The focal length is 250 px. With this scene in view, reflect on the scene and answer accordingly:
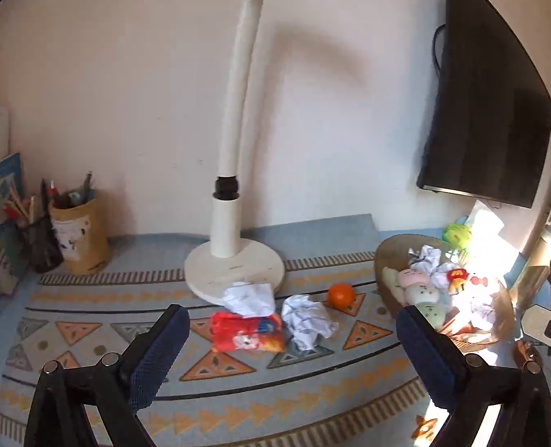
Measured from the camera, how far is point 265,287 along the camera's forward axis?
0.29m

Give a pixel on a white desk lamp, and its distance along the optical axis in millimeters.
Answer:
(232, 270), 371 millimeters

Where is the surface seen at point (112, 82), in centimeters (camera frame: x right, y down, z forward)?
(-26.1, -22.5, 28.3)

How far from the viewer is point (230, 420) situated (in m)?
0.18

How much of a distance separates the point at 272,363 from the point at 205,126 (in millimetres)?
353

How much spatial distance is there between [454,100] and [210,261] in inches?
21.20

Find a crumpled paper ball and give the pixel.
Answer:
[307,321]

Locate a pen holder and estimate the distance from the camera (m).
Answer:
(80, 236), 0.294 m

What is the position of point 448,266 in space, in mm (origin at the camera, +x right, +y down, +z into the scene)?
(310, 75, 365)

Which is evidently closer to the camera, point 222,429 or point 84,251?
point 222,429

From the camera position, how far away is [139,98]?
12.34 inches

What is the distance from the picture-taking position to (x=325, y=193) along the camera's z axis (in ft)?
1.61

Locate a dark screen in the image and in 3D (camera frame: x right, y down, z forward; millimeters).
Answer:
[487, 119], at (494, -258, 387)

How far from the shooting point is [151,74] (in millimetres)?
301

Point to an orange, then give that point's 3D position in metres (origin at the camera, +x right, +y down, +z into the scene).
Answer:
(340,295), at (0.092, 0.103, 0.335)

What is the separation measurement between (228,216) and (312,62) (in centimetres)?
29.4

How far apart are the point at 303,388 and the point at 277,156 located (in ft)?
1.18

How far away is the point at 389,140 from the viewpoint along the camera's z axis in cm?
46.9

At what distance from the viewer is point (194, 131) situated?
366 millimetres

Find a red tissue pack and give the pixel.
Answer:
(246, 333)

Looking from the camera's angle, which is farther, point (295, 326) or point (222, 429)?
point (295, 326)

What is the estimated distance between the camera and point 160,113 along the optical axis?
336 millimetres

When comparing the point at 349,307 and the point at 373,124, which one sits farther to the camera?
the point at 373,124
